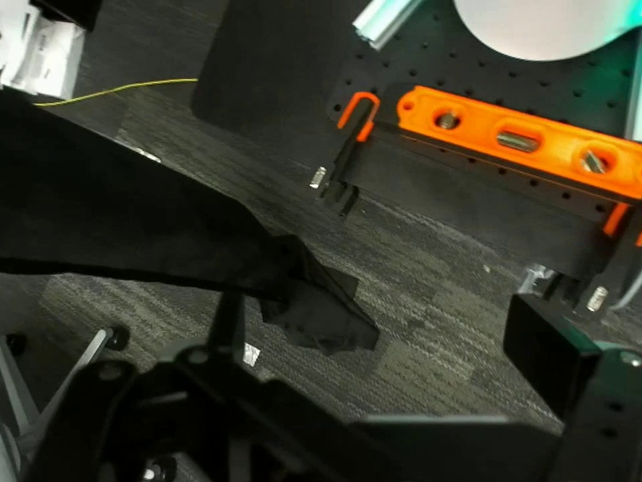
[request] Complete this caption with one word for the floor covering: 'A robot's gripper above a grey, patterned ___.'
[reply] Carpet
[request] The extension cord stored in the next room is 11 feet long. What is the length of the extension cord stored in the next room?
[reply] 11 feet
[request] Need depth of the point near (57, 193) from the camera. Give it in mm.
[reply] 403 millimeters.
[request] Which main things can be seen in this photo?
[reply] An orange level, a black board with holes, black fabric, a yellow cable, chair casters and a carpeted floor are in view.
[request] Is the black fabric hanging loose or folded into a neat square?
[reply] Hanging loose
